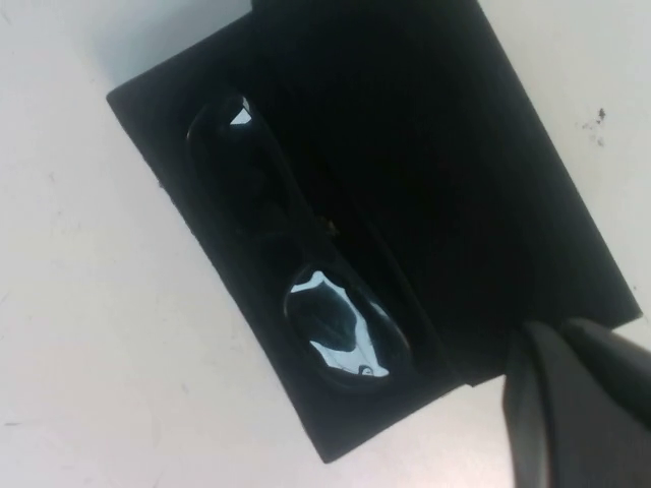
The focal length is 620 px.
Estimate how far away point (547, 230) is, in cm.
23.3
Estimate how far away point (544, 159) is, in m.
0.233
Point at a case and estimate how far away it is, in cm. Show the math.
Position in the image: (458, 153)
Endpoints: (221, 278), (534, 111)
Size in the image = √((534 − 221)² + (278 − 111)²) = 355 px
Physical size ≈ 13.7 cm
Depth = focal length × physical size ÷ size in the image = 620 × 13.7 ÷ 355 = 23.9 cm
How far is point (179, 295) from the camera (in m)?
0.276
